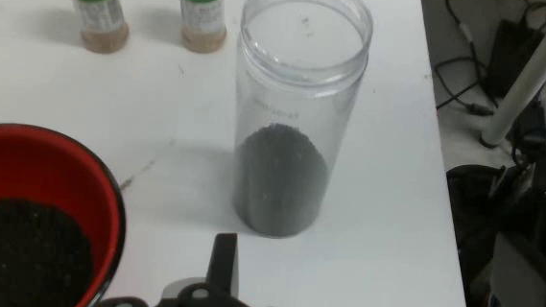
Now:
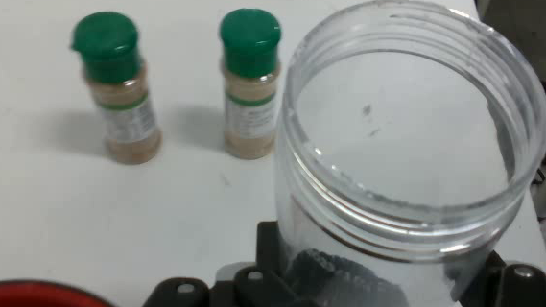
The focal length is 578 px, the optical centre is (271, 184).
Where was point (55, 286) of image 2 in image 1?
[38, 129]
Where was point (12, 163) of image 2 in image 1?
[4, 49]
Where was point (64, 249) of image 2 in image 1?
[47, 117]
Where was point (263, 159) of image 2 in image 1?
[215, 53]
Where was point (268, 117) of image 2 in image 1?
[216, 14]
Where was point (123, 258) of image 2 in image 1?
[95, 126]
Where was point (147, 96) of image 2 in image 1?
out of view
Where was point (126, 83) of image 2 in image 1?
out of view
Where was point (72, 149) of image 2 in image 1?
[54, 39]
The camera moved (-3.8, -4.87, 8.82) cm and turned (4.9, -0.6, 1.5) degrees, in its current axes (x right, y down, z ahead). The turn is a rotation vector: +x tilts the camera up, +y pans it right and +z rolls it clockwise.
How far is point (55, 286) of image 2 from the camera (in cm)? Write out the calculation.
Match in image 1: (38, 129)
Lens distortion: small
With the camera's turn undone = (38, 129) rotated by (-4.9, 0.6, -1.5) degrees = (45, 185)
Shift in y = 185 - 286 = -101 px
Pixels from centre = 185 - 184 = 1 px
Depth = (focal length · move down - pixels from centre · move ahead) / shift = (578 · (-4.87) - 1 · 8.82) / (-101) = (-2814.86 - 8.82) / (-101) = -2823.68 / (-101) = 28.0 cm
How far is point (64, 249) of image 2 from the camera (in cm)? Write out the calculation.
Match in image 1: (47, 117)
Lens distortion: small
With the camera's turn undone = (47, 117) rotated by (-4.9, 0.6, -1.5) degrees = (54, 173)
Shift in y = 173 - 249 = -76 px
Pixels from centre = 173 - 184 = -11 px
Depth = (focal length · move down - pixels from centre · move ahead) / shift = (578 · (-4.87) - (-11) · 8.82) / (-76) = (-2814.86 - (-97.02)) / (-76) = -2717.84 / (-76) = 35.8 cm
